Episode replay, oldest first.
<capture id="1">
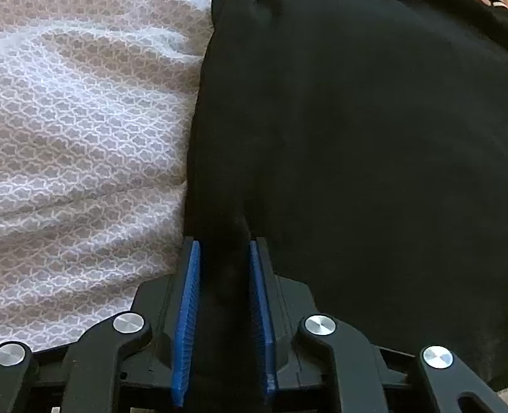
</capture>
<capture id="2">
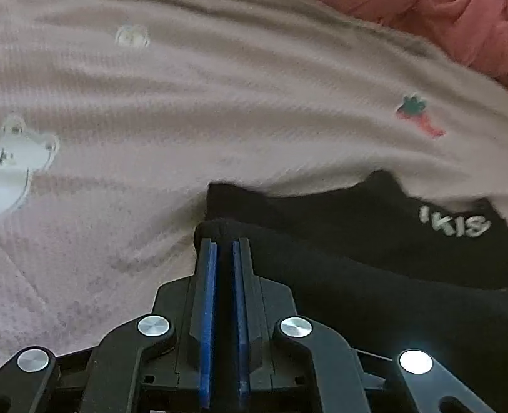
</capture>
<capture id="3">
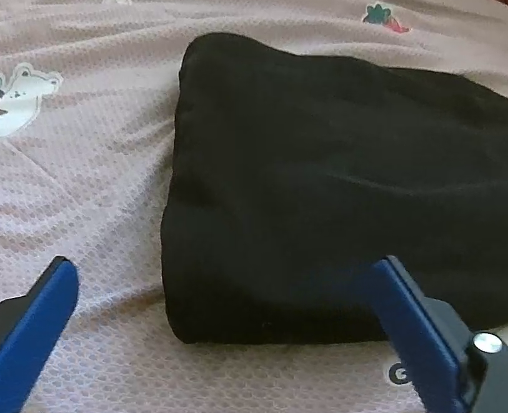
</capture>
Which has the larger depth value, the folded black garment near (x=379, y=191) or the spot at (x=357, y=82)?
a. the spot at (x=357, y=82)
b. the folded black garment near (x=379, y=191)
a.

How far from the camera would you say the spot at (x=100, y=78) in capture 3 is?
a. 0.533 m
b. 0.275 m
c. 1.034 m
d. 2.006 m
b.

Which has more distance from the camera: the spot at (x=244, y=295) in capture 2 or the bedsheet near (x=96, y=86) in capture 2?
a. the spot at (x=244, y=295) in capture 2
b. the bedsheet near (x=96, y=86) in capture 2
b.

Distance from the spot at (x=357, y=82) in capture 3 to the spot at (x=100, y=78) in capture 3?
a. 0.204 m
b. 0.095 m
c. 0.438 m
a.

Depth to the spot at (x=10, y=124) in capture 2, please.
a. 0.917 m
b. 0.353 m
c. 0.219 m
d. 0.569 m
c.

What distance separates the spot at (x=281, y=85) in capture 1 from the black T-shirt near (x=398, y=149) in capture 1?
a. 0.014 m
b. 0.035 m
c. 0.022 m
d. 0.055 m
d.

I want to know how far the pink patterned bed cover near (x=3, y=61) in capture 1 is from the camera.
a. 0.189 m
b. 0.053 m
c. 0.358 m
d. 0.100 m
d.

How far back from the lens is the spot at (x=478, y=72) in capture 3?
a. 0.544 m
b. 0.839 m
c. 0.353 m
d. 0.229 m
c.

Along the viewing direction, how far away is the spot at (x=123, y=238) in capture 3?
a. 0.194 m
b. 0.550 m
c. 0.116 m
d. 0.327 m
a.

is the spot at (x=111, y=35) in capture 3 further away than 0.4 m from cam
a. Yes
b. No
b.

